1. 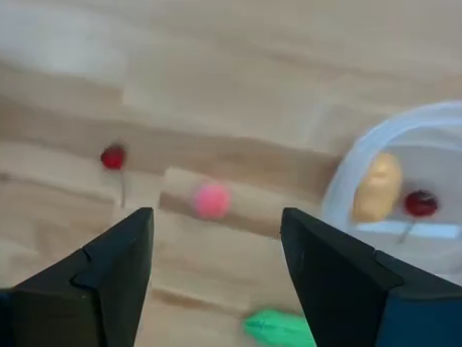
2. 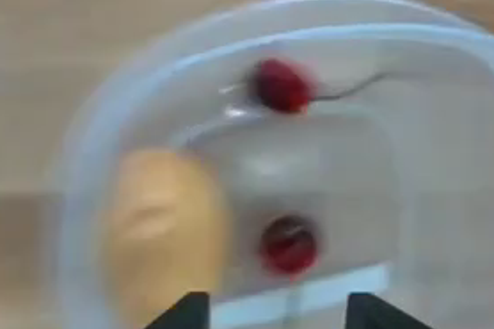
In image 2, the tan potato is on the left.
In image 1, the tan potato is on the right.
